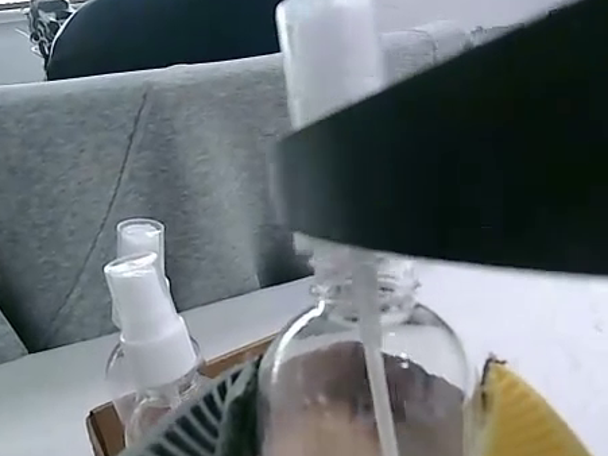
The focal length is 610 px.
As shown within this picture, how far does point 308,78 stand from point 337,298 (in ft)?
0.124

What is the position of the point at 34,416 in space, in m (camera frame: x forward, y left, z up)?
(0.406, 0.177, -0.124)

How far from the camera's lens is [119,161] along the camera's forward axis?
0.455 m

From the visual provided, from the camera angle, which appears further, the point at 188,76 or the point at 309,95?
the point at 188,76

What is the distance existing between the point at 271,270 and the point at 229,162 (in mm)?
101

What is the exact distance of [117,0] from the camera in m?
0.741

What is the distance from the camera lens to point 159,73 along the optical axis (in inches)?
17.40

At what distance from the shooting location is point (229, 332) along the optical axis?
0.463m

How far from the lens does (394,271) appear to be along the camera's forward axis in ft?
0.346

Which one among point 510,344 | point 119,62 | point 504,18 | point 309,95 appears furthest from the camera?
point 504,18

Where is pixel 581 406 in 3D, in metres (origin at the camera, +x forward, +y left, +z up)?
(0.322, -0.151, -0.097)

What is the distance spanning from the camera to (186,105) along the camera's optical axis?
448mm

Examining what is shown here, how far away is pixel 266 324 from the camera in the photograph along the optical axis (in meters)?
0.465

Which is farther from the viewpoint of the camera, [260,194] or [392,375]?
[260,194]

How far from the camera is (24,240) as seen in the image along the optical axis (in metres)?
0.454

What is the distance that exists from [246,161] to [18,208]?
16.6cm

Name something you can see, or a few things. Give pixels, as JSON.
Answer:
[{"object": "clear bottle", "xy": [364, 444]}]

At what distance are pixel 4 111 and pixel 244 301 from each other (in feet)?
0.720
